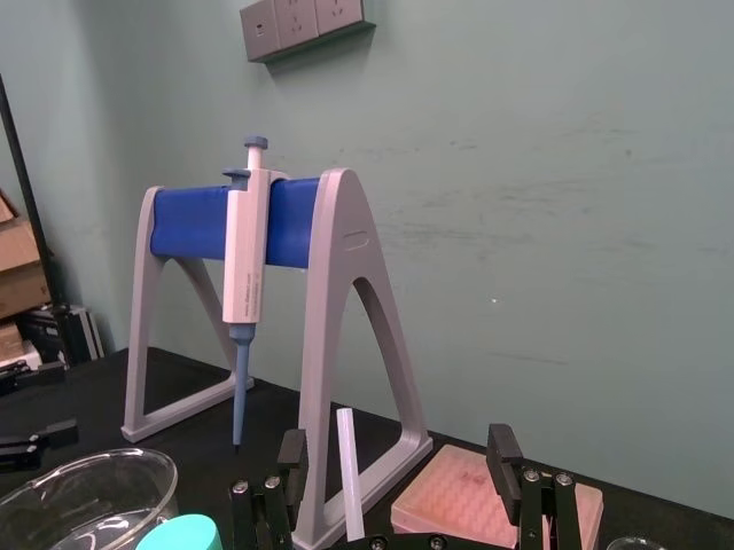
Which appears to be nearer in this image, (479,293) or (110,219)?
(479,293)

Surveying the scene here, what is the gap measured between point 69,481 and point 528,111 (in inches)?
24.14

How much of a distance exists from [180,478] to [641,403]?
0.57 m

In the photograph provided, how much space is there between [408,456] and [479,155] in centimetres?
43.2

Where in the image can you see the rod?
[350,476]

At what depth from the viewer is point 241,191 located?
1.113 ft

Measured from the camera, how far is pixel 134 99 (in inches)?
43.20

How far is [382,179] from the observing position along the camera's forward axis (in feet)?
2.45

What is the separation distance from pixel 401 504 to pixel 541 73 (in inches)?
21.12

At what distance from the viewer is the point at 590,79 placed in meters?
0.55

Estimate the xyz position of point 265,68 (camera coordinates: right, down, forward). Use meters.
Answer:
(-0.196, -0.398, 0.832)

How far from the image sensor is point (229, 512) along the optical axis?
1.236 feet

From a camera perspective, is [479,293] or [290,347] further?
[290,347]

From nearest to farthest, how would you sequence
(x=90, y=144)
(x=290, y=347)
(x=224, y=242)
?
1. (x=224, y=242)
2. (x=290, y=347)
3. (x=90, y=144)

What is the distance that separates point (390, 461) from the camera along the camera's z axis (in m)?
0.41

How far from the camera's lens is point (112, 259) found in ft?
4.49

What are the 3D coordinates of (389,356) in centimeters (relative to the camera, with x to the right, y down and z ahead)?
(1.6, 6.5, 39.5)

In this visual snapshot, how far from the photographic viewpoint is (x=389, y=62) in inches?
27.13
